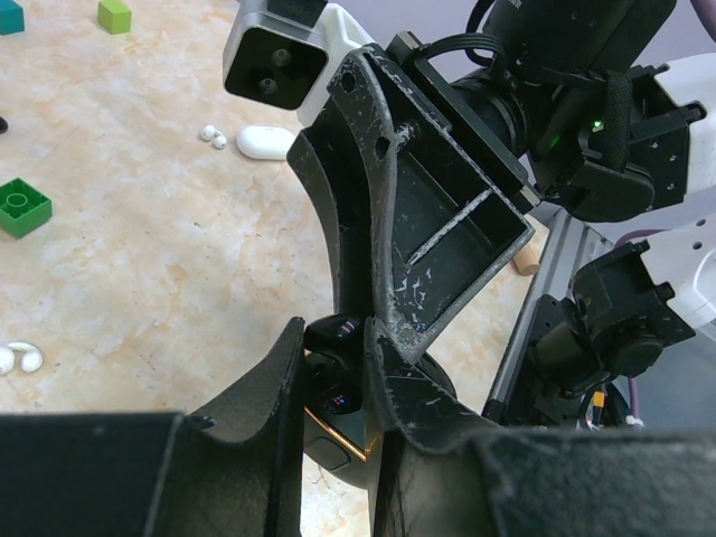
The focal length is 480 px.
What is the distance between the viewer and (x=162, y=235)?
0.404m

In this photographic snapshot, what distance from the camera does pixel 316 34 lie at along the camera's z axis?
0.220 m

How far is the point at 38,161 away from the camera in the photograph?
15.55 inches

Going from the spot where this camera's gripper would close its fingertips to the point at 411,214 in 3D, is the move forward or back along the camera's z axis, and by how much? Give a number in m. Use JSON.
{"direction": "forward", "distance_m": 0.033}

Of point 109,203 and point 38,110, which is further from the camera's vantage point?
point 38,110

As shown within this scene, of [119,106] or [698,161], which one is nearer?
[698,161]

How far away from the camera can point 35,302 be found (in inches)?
12.79

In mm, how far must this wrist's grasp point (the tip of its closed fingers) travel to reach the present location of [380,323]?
14

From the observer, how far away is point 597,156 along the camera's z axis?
0.850ft

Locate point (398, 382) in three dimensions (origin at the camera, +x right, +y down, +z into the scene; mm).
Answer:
(8, 23, 97)

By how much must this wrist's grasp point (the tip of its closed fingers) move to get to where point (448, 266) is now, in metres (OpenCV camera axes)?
(0.039, -0.020, 0.029)

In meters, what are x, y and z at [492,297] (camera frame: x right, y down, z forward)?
(0.148, 0.031, 0.541)

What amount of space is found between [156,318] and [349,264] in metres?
0.223

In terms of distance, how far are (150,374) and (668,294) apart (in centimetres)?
38.3

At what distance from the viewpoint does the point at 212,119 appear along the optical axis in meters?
0.523

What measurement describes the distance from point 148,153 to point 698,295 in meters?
0.479

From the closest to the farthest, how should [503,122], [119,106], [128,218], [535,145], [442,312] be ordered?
1. [442,312]
2. [503,122]
3. [535,145]
4. [128,218]
5. [119,106]

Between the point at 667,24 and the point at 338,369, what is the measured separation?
23.90 inches

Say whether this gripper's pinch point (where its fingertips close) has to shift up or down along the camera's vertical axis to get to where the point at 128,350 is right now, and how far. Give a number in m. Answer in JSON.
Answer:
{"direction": "down", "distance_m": 0.039}

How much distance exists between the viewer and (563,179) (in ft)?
0.879

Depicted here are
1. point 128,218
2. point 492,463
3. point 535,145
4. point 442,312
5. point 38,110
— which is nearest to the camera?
point 492,463

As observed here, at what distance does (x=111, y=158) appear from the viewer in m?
0.429

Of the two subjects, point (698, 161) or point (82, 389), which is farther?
point (82, 389)

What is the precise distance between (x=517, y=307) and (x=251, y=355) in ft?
1.033

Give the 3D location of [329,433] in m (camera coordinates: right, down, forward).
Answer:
(-0.009, 0.053, 0.154)

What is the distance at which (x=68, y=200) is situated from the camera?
0.384 meters

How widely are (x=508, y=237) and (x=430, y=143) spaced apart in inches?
1.89
